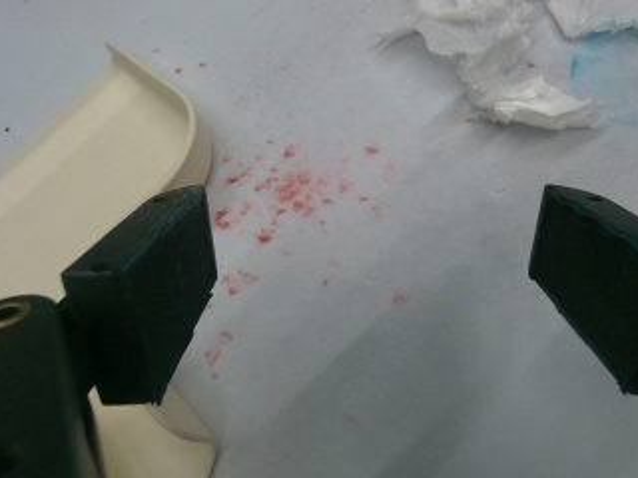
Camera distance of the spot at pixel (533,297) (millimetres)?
~121 mm

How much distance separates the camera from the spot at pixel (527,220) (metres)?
~0.132 m

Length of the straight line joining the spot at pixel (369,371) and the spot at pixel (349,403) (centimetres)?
~1.0 cm

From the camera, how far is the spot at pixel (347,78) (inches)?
~7.1 in

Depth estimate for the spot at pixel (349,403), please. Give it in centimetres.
~12.3 cm

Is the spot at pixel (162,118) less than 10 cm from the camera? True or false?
false

